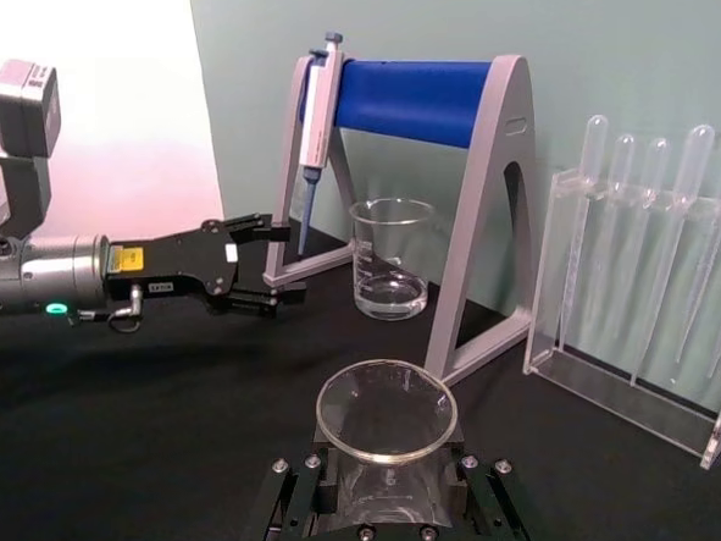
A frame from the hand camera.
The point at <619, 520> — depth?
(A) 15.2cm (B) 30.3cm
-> B
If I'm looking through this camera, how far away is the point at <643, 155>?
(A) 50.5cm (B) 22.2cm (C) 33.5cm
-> C
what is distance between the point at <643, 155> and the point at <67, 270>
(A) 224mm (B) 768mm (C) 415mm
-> C
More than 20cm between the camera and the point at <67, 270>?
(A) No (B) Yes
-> B
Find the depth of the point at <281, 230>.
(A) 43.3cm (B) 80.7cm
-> A
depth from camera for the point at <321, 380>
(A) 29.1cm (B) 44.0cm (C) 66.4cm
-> B
